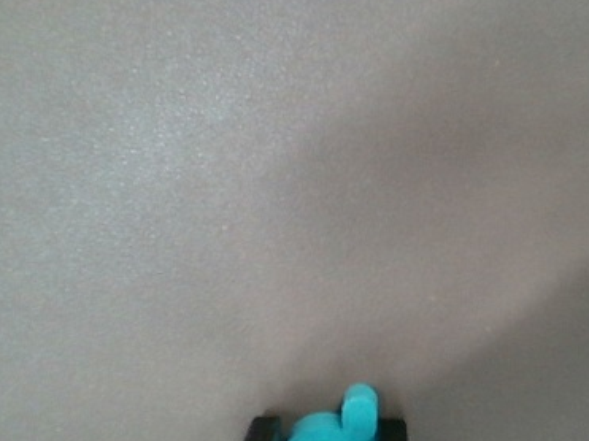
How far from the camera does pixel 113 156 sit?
0.513 feet

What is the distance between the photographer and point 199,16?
0.147m

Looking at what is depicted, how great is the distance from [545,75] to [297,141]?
0.059 metres

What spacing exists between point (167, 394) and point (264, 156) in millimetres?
67

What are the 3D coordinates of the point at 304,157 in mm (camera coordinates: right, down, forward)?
(3, -15, 147)

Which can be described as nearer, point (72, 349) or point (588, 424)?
point (588, 424)

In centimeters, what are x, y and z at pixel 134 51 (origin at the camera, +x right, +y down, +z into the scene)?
(-3.7, -4.0, 15.2)

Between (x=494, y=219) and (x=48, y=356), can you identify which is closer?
(x=494, y=219)

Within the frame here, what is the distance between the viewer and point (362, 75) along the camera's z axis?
141 millimetres

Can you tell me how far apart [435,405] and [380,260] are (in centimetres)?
3.9

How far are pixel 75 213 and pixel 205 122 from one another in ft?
0.134

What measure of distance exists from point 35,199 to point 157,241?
0.033 metres

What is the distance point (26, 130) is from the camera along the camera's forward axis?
160 mm

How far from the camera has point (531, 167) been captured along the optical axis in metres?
0.137

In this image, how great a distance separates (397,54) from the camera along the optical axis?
0.139 metres

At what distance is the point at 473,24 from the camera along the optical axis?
0.135 metres

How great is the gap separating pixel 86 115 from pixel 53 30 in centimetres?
2.1

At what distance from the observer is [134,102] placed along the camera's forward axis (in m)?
0.153

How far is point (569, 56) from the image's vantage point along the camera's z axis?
0.131 metres

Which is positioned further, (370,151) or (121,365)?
(121,365)

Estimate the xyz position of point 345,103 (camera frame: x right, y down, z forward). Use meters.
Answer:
(0.012, -0.027, 0.143)
